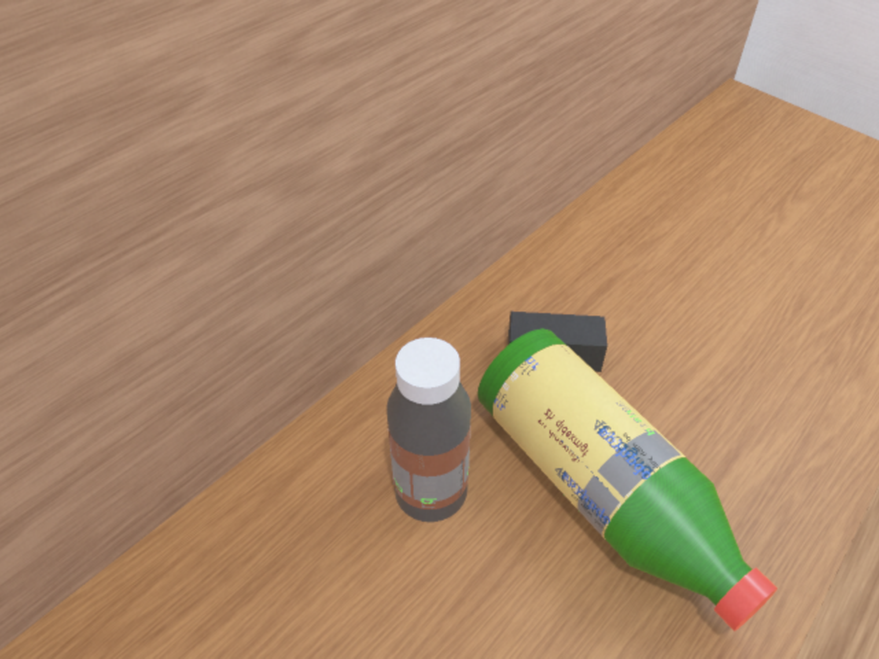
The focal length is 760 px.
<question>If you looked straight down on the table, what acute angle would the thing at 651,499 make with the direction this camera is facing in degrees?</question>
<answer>35</answer>
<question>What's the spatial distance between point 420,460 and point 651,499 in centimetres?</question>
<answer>12</answer>
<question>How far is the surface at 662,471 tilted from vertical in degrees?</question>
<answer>88</answer>
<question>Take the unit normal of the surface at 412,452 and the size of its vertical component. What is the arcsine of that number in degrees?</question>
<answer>0</answer>
